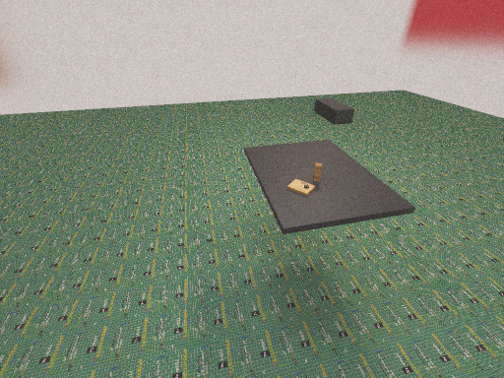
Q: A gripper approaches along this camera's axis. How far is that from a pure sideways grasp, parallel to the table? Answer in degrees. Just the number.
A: 33
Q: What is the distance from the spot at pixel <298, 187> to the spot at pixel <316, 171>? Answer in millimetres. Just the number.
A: 120
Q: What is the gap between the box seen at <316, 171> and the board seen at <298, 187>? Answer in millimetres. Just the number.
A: 50
